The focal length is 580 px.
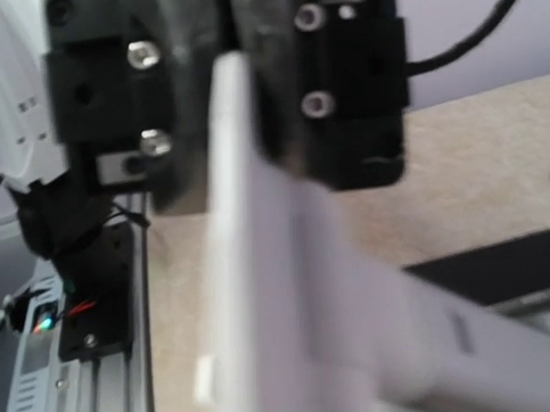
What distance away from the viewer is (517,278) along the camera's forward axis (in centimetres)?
43.0

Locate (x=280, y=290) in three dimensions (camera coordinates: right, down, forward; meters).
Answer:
(0.001, 0.009, 0.061)

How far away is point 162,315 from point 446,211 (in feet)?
0.951

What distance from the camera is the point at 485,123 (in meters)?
0.676

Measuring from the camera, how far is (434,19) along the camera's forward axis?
0.728 metres

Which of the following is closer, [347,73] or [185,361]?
[347,73]

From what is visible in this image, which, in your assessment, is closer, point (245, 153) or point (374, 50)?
point (245, 153)

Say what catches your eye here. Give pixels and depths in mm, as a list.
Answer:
- dark phone (500, 271): 441 mm
- stand (306, 326): 63 mm

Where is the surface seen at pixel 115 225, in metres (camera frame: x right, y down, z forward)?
(-0.181, 0.022, 0.649)

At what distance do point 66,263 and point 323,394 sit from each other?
502mm

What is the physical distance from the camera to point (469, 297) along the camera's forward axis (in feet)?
1.411

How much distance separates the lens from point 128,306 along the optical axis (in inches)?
20.74

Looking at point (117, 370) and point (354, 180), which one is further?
point (117, 370)

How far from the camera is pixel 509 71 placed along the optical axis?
78.8cm

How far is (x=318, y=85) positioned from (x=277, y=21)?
0.062 meters

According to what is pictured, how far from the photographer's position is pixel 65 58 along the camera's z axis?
14.9cm

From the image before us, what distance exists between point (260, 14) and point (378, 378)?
0.054 metres

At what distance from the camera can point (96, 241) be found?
0.533m
